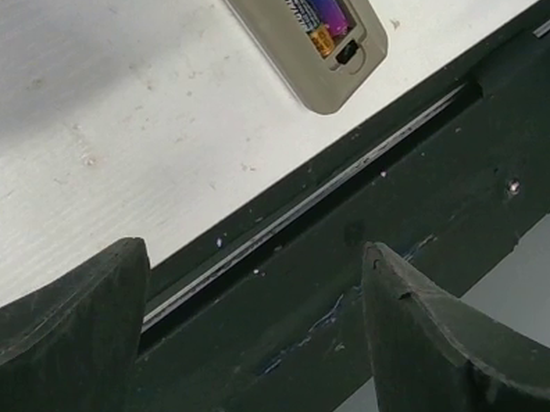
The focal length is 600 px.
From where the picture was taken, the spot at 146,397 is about 11 in away.
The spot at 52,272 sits 9 in from the camera.
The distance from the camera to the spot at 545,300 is 19 in.
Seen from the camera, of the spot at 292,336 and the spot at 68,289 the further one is the spot at 292,336.
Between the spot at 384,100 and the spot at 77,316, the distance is 9 in.
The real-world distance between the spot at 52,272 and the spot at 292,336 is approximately 6 in.
